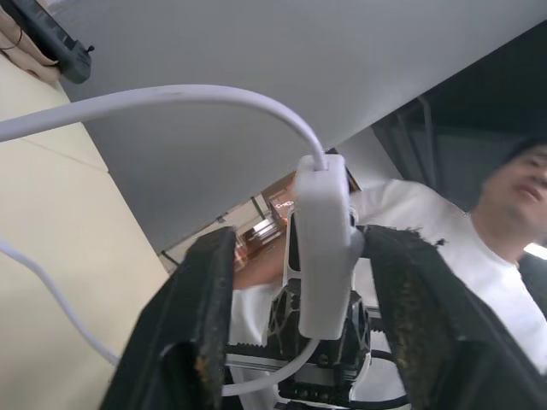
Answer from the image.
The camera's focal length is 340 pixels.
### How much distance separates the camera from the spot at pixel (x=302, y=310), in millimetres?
110

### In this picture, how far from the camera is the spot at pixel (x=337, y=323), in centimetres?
11.0

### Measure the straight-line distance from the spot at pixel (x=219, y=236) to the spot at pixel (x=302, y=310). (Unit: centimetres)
3.9

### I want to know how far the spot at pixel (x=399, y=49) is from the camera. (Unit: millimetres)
940

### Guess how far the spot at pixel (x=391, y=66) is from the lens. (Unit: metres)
0.963

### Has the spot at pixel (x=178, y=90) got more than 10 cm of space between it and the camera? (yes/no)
no

